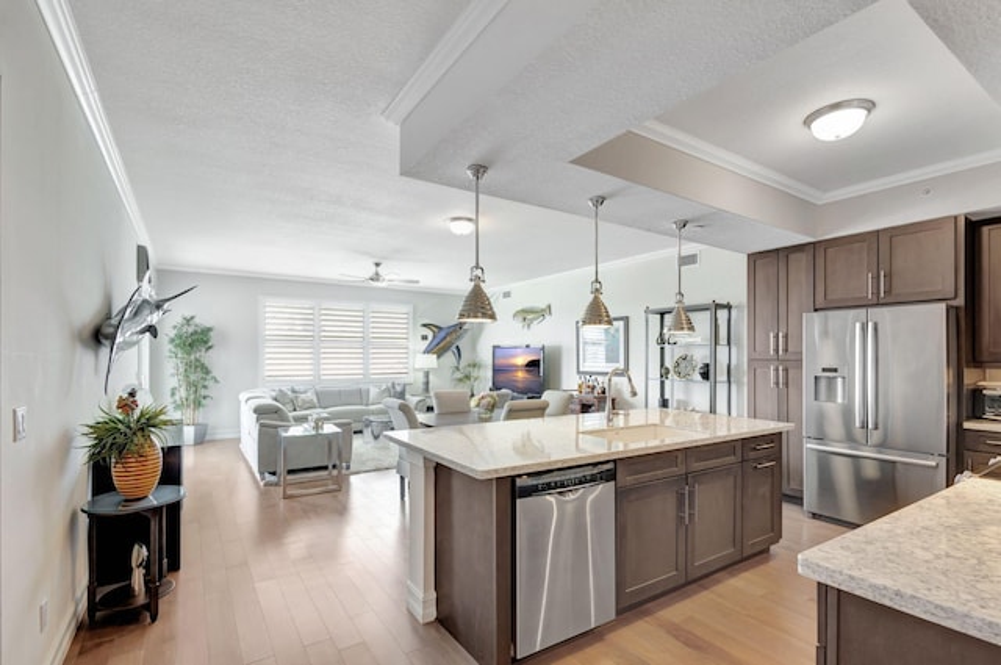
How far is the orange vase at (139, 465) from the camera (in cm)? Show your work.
Edge pixels: (145, 439), (145, 498)
True size ≈ 31.0 cm
Size in pixels = 498 − 439 = 59 px
Focal length ≈ 480 px
Distance = focal length × true size / size in pixels = 480 × 31.0 / 59 = 252.2 cm
